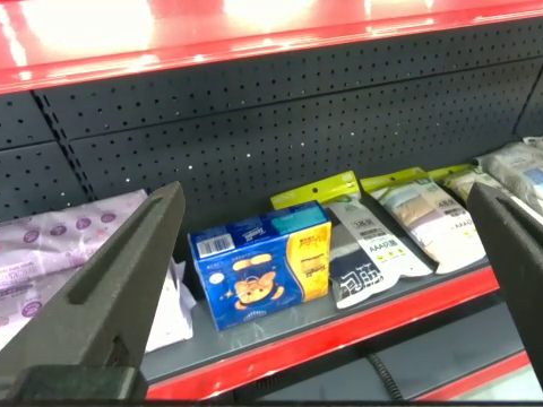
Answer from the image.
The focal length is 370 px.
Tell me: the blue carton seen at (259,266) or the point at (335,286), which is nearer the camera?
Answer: The blue carton seen at (259,266) is the nearer one.
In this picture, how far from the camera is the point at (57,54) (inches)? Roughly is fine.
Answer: The point at (57,54) sits about 7 in away.
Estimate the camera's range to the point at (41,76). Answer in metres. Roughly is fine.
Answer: Approximately 0.19 m.
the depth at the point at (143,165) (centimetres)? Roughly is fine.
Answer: I'd say 57 cm.
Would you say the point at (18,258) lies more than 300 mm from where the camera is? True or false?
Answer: True
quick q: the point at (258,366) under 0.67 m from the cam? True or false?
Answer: True
